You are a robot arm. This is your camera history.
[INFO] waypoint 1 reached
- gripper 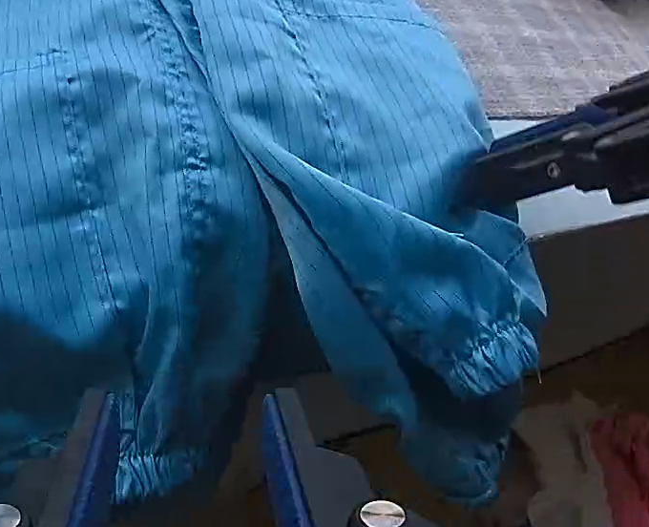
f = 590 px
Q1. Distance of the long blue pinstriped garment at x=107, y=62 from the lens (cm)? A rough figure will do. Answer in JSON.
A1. {"estimate_cm": 20}

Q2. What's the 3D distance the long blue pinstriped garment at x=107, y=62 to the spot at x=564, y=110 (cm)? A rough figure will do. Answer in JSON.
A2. {"estimate_cm": 26}

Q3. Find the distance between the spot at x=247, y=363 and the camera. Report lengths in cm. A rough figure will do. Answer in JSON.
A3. {"estimate_cm": 21}

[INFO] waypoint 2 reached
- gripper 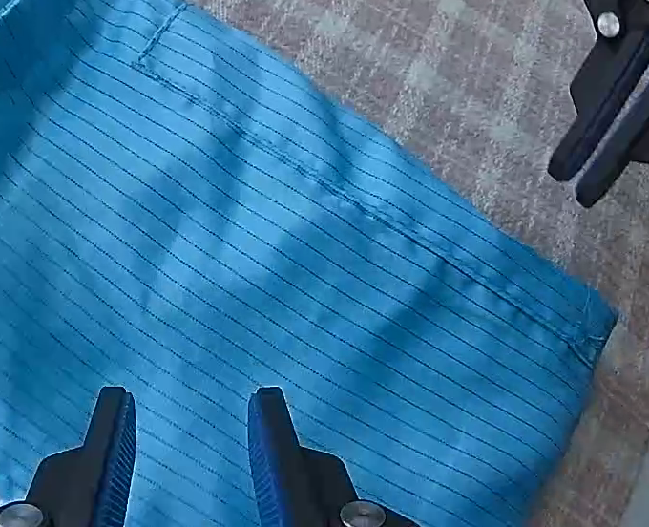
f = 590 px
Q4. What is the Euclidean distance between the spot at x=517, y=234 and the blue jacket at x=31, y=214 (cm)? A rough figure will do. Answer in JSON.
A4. {"estimate_cm": 18}

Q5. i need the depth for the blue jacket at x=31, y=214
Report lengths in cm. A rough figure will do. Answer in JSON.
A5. {"estimate_cm": 17}

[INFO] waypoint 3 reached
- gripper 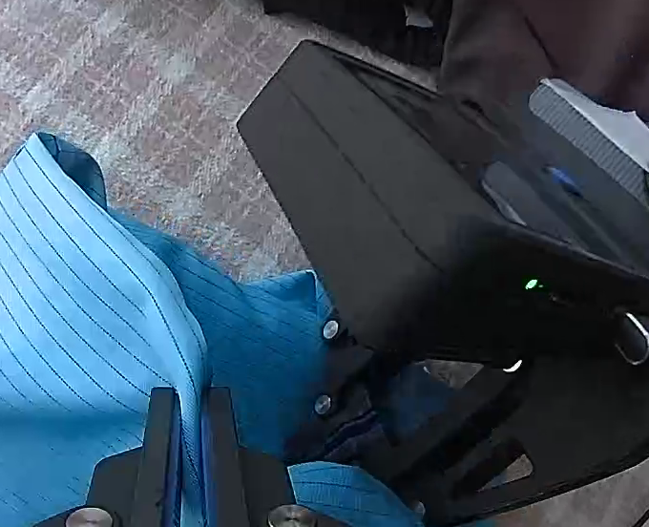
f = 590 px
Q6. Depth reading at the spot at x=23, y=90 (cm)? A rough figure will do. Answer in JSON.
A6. {"estimate_cm": 23}

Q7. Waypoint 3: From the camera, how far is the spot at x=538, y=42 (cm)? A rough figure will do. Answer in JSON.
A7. {"estimate_cm": 25}

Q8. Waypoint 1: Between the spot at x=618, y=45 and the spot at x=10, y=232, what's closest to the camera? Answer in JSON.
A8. {"estimate": "spot at x=10, y=232"}

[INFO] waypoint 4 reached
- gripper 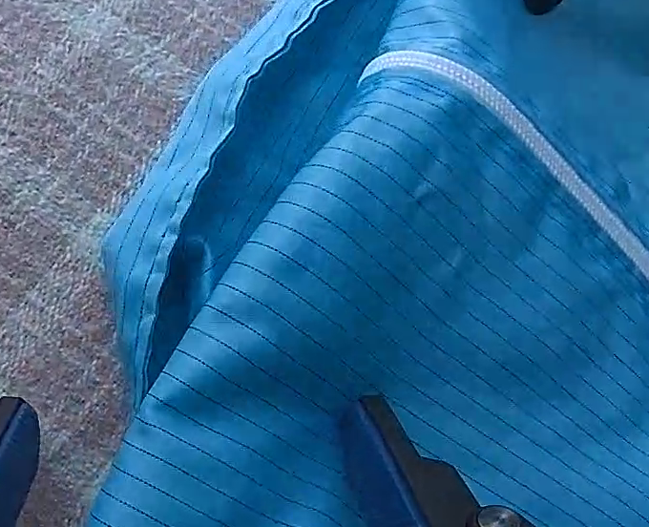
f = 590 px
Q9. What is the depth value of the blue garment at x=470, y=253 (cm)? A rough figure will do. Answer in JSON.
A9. {"estimate_cm": 14}

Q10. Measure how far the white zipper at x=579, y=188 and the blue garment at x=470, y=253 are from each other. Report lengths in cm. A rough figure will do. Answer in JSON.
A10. {"estimate_cm": 5}

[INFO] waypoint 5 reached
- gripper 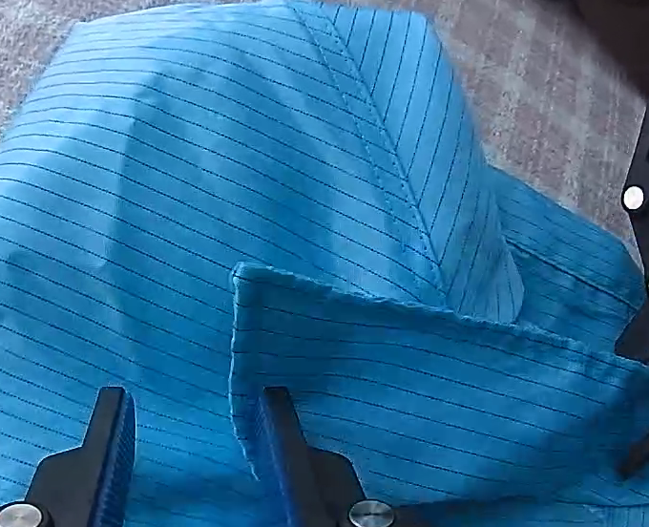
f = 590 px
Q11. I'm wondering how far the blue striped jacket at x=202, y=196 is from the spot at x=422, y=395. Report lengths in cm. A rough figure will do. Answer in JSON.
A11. {"estimate_cm": 7}

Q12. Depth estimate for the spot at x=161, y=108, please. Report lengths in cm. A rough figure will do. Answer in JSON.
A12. {"estimate_cm": 15}

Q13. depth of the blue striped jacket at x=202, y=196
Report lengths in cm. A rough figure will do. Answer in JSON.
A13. {"estimate_cm": 14}

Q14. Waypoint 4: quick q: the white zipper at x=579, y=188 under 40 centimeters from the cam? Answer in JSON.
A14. {"estimate": true}

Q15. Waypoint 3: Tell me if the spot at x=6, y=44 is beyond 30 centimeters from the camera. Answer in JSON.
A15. {"estimate": false}

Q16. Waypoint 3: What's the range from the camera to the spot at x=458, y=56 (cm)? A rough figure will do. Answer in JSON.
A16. {"estimate_cm": 26}

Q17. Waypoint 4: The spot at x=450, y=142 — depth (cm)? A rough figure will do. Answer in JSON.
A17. {"estimate_cm": 14}

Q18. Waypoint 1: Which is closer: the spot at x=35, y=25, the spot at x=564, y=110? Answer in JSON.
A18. {"estimate": "spot at x=35, y=25"}

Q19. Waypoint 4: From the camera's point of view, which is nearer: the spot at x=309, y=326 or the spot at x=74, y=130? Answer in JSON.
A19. {"estimate": "spot at x=309, y=326"}

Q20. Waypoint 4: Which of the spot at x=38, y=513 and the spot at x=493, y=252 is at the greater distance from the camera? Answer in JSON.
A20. {"estimate": "spot at x=493, y=252"}

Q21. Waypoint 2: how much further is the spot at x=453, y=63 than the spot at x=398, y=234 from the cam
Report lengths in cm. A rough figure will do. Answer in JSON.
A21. {"estimate_cm": 5}

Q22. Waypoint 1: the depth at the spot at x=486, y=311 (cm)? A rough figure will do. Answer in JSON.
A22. {"estimate_cm": 20}

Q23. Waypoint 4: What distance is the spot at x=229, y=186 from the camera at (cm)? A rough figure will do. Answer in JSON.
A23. {"estimate_cm": 14}

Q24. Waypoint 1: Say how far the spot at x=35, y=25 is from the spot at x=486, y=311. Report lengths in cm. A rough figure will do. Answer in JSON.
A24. {"estimate_cm": 21}

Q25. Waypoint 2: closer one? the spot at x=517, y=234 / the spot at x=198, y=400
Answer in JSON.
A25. {"estimate": "spot at x=198, y=400"}

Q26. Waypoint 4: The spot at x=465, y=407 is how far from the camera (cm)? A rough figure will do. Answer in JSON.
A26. {"estimate_cm": 14}

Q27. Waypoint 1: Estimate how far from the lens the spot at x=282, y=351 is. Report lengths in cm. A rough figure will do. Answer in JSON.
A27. {"estimate_cm": 22}

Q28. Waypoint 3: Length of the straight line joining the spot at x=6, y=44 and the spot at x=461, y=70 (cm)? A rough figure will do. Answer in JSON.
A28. {"estimate_cm": 21}

